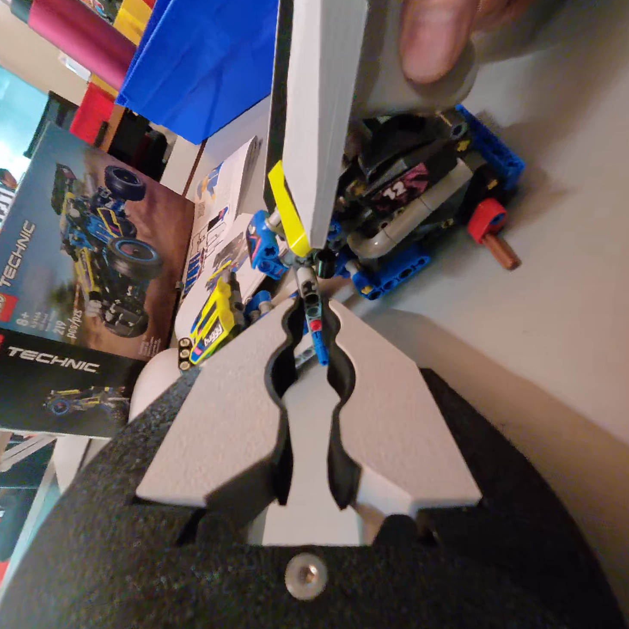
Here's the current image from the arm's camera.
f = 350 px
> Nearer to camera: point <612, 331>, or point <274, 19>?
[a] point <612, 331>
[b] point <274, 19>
[a] point <612, 331>
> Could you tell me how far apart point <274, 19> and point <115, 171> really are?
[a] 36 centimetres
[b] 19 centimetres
[b] 19 centimetres
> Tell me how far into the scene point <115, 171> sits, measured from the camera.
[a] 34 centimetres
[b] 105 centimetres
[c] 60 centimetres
[a] 34 centimetres
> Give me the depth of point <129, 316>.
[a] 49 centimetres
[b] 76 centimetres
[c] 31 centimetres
[c] 31 centimetres
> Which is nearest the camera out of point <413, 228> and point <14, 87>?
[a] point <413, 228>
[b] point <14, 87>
[a] point <413, 228>
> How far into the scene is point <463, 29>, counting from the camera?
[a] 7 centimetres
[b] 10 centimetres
[b] 10 centimetres
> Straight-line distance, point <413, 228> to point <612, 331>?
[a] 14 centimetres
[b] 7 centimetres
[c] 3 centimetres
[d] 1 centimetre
[b] 7 centimetres
